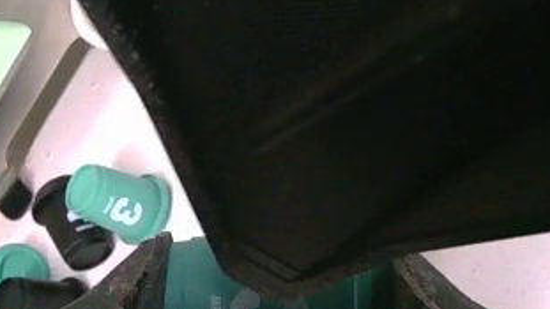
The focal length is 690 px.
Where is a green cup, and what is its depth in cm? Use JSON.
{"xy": [128, 205], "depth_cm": 32.4}
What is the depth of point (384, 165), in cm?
7.3
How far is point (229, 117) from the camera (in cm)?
7.8
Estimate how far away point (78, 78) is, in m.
0.429
